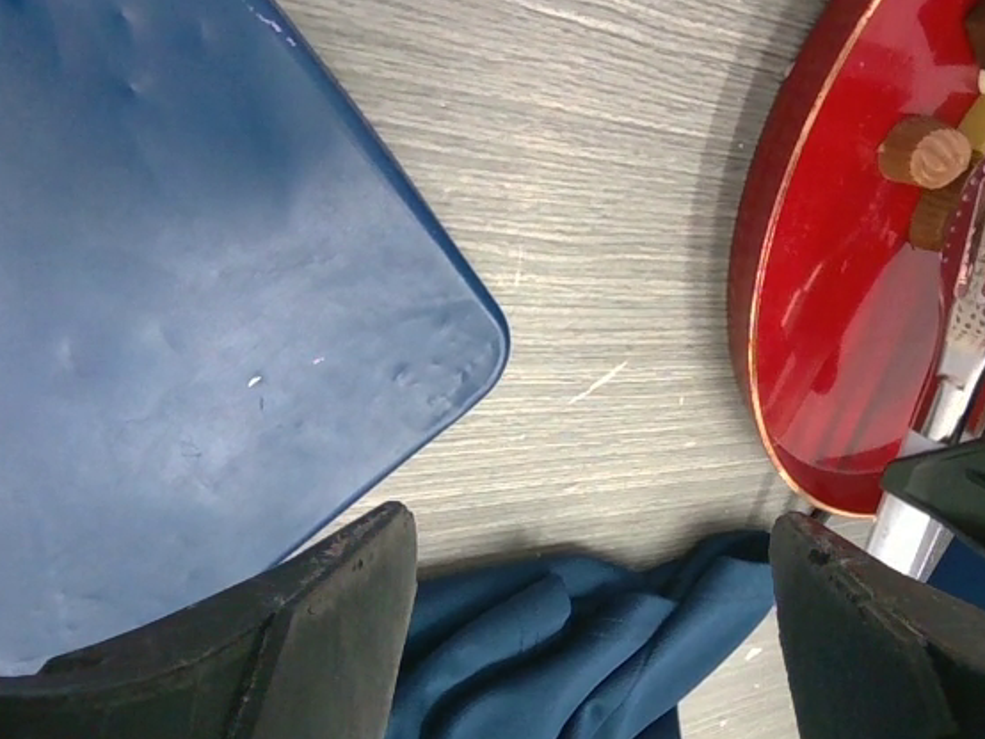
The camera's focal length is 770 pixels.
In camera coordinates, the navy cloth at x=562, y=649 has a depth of 30.4 centimetres.
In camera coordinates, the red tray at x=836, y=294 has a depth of 31.5 centimetres.
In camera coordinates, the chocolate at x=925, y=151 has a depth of 27.2 centimetres.
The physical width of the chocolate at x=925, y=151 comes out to 2.3 centimetres.
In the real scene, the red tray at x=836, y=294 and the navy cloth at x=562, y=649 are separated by 18.1 centimetres, point to point.
